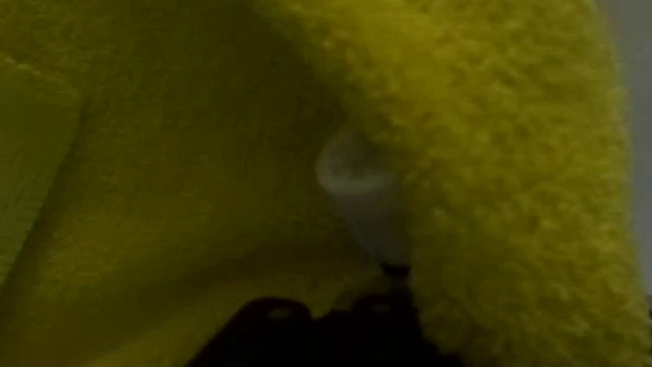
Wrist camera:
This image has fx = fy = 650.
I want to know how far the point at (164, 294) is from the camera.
17.3 centimetres.

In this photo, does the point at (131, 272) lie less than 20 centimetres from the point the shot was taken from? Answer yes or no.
Yes.

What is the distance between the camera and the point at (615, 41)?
15.7 centimetres.

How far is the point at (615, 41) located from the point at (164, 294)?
13.1 centimetres.

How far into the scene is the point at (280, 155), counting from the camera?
16.4 centimetres.

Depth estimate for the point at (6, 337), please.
18.3 centimetres.

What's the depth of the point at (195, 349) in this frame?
16.3 centimetres.

